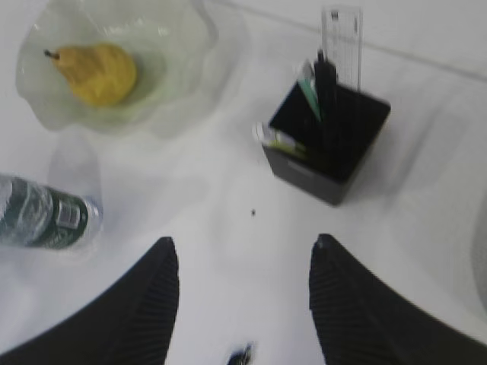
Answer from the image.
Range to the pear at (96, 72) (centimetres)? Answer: Depth: 39.6cm.
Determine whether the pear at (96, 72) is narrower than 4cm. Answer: nope
